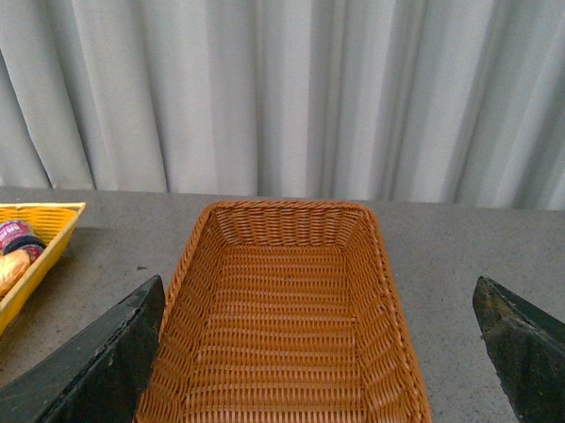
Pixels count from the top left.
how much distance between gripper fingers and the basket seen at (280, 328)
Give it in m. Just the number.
0.345
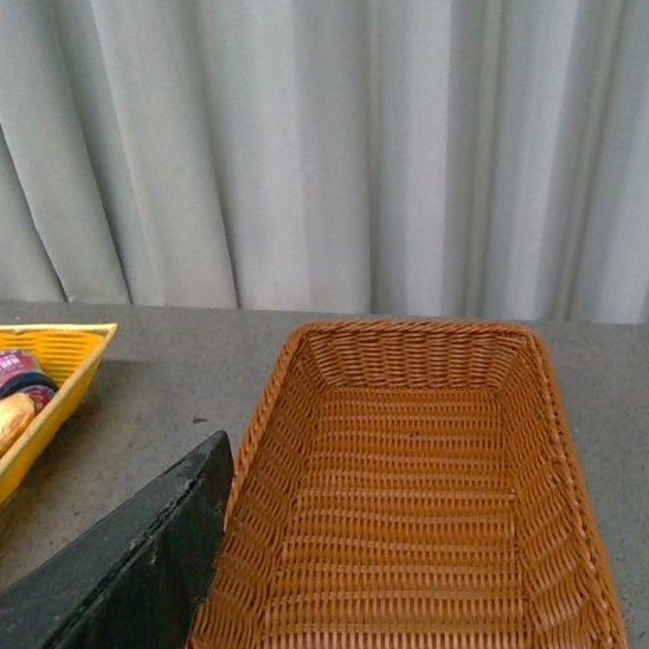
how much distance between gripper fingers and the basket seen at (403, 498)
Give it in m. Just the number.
0.350
